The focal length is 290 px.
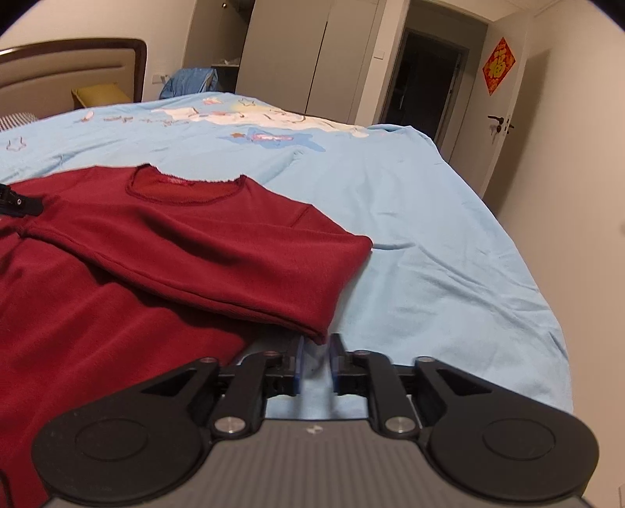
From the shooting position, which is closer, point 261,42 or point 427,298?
point 427,298

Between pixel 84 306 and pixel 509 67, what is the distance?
251.0cm

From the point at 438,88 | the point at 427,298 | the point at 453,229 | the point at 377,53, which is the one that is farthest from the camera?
the point at 438,88

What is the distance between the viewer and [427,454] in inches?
1.93

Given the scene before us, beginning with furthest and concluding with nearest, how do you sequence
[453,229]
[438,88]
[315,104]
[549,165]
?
[438,88] → [315,104] → [549,165] → [453,229]

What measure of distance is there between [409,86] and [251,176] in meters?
4.089

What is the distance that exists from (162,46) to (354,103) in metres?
1.975

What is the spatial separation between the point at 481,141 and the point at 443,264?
2171 millimetres

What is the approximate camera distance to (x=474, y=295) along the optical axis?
0.255 metres

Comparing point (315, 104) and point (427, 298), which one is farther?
point (315, 104)

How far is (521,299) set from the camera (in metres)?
0.274

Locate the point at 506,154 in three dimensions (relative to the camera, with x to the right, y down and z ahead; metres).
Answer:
(1.687, -1.014, 1.986)

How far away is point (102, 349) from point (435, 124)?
15.013ft

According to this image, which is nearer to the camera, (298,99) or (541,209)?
(541,209)

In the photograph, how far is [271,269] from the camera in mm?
210

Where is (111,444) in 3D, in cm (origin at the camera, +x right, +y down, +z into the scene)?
(-4.5, 3.9, 4.3)

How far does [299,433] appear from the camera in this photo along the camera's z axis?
56 millimetres

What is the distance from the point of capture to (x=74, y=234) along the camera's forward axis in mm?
211

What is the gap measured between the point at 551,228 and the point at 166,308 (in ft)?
6.459

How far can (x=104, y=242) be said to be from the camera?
21.3 centimetres

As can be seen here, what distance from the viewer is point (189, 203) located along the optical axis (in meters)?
0.311

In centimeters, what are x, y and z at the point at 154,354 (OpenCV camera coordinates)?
(-9.7, 5.1, 15.0)

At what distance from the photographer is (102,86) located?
1258mm
